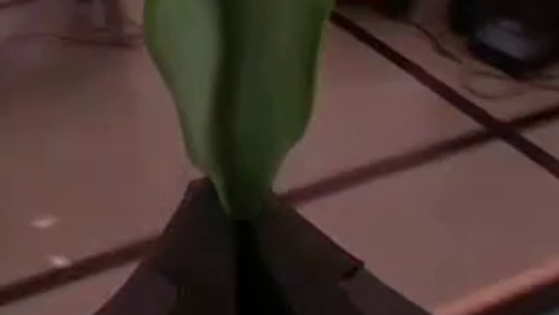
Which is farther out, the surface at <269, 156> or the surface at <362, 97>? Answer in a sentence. When the surface at <269, 156> and the surface at <362, 97> are compared by camera distance, the farther is the surface at <362, 97>.
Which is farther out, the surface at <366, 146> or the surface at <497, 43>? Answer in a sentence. When the surface at <366, 146> and the surface at <497, 43> are compared by camera distance, the farther is the surface at <497, 43>.
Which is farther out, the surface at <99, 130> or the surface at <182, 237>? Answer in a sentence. When the surface at <99, 130> and the surface at <182, 237> are compared by camera distance, the farther is the surface at <99, 130>.
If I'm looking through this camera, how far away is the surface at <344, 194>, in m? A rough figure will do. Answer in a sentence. Seen from the camera, the surface at <344, 194> lies at a depth of 2.1 metres.
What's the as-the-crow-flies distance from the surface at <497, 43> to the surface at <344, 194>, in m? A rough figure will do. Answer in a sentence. The estimated distance from the surface at <344, 194> to the surface at <497, 43> is 1.0 metres.
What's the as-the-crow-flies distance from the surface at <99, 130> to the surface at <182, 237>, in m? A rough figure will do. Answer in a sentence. The actual distance between the surface at <99, 130> and the surface at <182, 237> is close to 2.4 metres.
